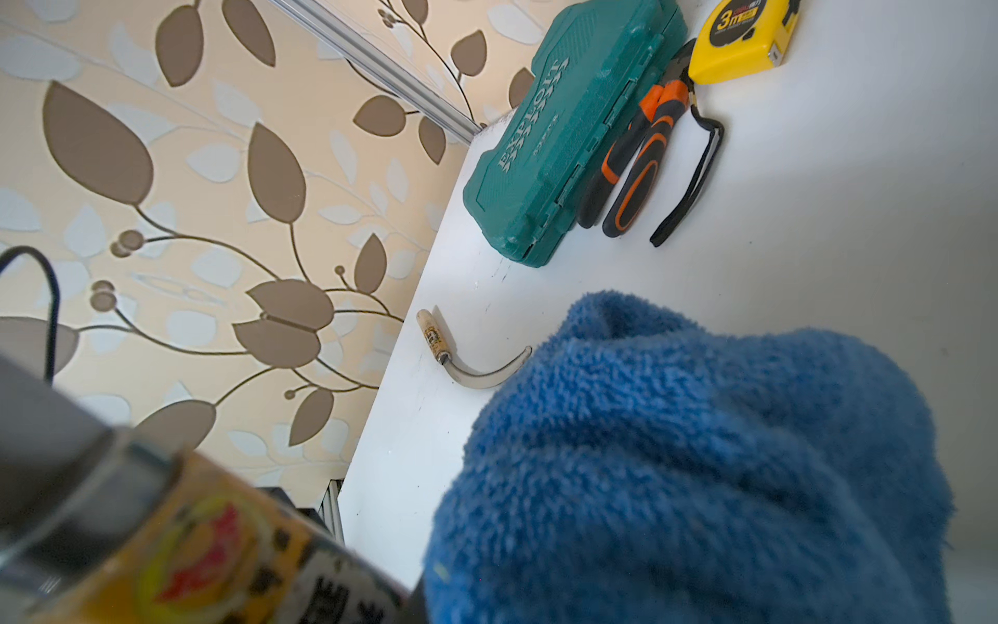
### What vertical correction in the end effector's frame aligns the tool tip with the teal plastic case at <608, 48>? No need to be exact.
14 centimeters up

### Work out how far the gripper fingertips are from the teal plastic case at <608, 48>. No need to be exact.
32 centimeters

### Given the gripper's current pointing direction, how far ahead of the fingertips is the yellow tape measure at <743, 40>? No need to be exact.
21 centimeters

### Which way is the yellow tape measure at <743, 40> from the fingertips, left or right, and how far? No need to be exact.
15 centimeters to the right

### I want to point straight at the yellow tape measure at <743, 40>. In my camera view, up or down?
up

